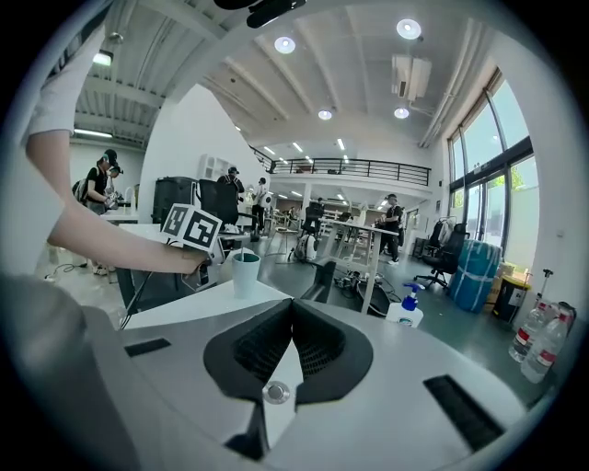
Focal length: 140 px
1. depth of the surface at 355,292
Measure in centimetres. Digits only.
136
2. For the surface at 236,242 and the surface at 414,149, which is farther from the camera?
surface at 414,149
3. depth of the surface at 341,135
Measure in centimetres. Digits only.
496
4. In this image, is the surface at 423,233 over 900 centimeters away from the camera? True or false?
False.
5. I want to know how far the surface at 200,286 is from the surface at 341,135. Measure in centimetres. Digits only.
665
6. In this photo, does the surface at 200,286 lie less than 10 centimeters from the point the shot was taken from? True or false?
False.
